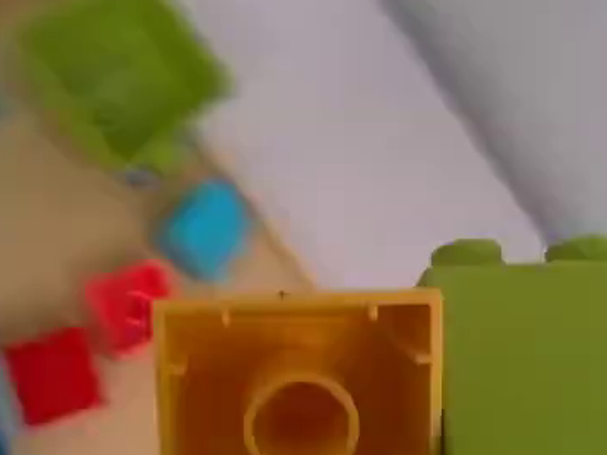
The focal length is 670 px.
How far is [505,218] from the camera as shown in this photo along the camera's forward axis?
412 millimetres

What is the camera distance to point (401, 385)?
0.079 m

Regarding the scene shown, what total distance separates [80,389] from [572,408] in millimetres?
211

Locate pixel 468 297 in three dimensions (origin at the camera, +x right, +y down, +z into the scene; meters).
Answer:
(0.021, 0.009, 0.084)

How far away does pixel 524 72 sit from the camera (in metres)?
0.391

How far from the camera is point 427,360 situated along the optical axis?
0.074 m

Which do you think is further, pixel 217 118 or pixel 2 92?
pixel 217 118

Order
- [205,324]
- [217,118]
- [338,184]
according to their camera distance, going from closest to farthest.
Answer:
[205,324], [217,118], [338,184]

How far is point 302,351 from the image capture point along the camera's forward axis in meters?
0.079

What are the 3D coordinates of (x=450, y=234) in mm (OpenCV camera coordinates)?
(86, 4, 388)

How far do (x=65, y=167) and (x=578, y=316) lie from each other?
0.811 ft

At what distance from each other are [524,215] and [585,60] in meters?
0.102

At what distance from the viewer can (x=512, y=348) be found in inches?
3.14

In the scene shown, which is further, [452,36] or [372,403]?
[452,36]

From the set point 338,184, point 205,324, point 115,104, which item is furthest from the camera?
point 338,184

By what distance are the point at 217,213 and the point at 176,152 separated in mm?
35

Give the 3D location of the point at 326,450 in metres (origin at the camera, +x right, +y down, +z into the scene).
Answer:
(0.003, 0.026, 0.075)

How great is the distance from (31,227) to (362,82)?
195mm

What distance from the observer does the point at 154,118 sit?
27.7 cm

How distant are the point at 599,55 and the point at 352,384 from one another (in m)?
0.332

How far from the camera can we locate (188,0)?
0.335 meters

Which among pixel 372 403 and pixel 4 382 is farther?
pixel 4 382

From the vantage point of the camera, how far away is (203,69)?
277 millimetres
